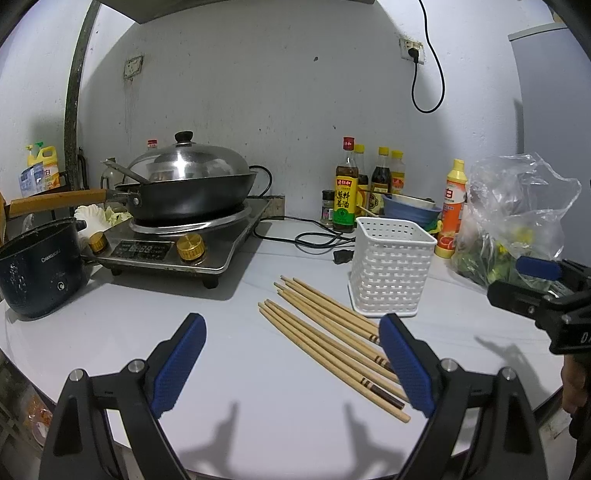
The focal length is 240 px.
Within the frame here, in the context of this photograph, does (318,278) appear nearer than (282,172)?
Yes

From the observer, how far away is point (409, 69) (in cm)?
58.0

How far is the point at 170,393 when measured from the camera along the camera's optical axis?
6.4cm

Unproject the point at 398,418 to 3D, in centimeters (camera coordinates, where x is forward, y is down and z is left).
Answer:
(15.8, 16.3, -9.7)

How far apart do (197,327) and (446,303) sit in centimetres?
38.3

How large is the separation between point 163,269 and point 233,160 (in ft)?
0.88

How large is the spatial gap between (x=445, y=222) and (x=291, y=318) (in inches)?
16.81

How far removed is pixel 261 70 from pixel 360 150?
0.41 meters

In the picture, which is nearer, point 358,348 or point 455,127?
point 358,348

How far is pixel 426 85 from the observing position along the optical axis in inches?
23.37

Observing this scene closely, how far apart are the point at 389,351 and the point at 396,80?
0.82 m

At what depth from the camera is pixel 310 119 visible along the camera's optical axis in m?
0.67

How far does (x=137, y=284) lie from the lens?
36.0 cm

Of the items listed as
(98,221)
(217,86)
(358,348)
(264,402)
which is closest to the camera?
(264,402)

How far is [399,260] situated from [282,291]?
183mm

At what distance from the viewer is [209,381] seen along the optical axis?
7.91 inches

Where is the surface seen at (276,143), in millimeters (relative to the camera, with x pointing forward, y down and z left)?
(696, -301, 57)

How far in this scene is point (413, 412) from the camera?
0.16 meters

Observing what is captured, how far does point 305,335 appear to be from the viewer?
27.4cm

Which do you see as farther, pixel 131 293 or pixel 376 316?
pixel 131 293

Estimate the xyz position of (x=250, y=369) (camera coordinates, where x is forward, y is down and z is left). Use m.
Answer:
(0.222, 0.136, 0.047)

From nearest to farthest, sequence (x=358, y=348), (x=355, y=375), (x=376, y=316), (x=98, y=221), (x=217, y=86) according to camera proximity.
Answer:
(x=355, y=375) → (x=358, y=348) → (x=376, y=316) → (x=98, y=221) → (x=217, y=86)

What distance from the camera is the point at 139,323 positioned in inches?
10.52
